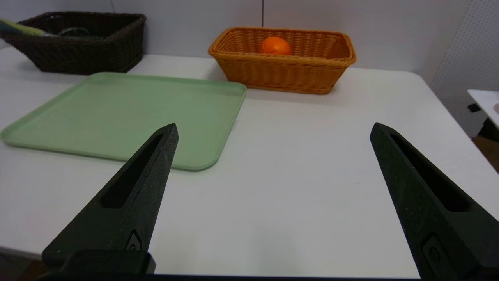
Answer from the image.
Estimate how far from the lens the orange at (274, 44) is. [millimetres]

about 549 millimetres

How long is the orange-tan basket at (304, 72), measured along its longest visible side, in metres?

about 0.263 metres

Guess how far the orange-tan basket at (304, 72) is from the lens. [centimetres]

about 49.4 centimetres

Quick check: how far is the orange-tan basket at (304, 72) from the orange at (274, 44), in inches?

about 4.3 inches

